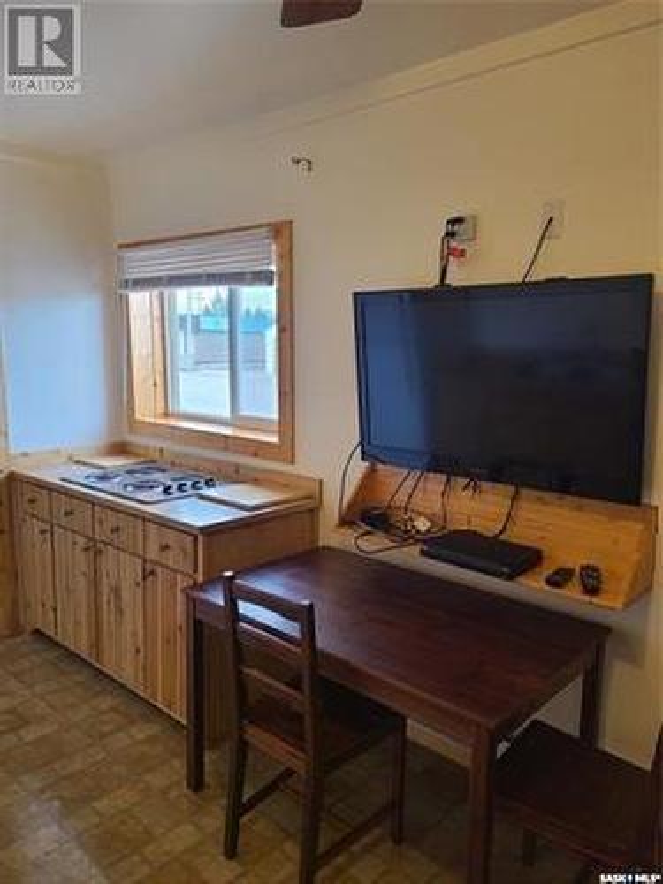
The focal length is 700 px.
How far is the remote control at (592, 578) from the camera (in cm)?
192.3
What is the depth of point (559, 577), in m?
1.976
